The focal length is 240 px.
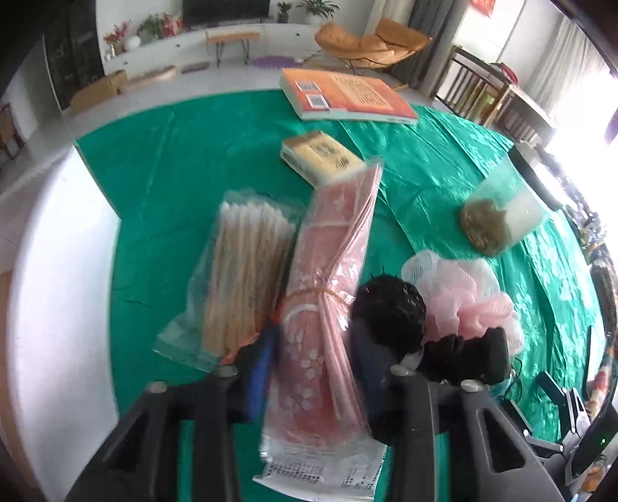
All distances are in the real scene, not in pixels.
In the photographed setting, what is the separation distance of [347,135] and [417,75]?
221.4 centimetres

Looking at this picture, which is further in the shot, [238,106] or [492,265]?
[238,106]

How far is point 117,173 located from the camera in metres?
0.20

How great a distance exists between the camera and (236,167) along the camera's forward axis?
0.22m

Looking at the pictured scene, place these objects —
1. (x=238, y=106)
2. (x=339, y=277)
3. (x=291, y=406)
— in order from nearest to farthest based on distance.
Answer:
(x=291, y=406) < (x=339, y=277) < (x=238, y=106)

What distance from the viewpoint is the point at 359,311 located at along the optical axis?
0.417 ft

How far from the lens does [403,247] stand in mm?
206

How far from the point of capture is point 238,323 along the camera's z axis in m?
0.14

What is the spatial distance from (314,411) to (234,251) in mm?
109

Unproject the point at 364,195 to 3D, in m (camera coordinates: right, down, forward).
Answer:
(0.031, -0.041, 0.134)

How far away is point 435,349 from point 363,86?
40.5 cm

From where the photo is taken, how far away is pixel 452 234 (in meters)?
0.23

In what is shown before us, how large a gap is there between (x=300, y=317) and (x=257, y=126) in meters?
0.25

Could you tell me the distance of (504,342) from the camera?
9.0cm

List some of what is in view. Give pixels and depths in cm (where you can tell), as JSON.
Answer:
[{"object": "black lace hair tie", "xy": [389, 312]}, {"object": "tissue pack", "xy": [320, 158], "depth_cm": 20.7}, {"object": "pink patterned cloth pack", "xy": [328, 294], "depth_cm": 10.9}, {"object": "pink mesh bath pouf", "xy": [463, 297]}, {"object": "orange book", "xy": [347, 96], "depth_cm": 28.6}]

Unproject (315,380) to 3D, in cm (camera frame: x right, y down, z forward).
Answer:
(0.1, 4.8, 9.2)

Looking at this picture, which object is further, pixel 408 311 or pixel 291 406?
pixel 408 311

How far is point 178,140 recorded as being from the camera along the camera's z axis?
22.8cm
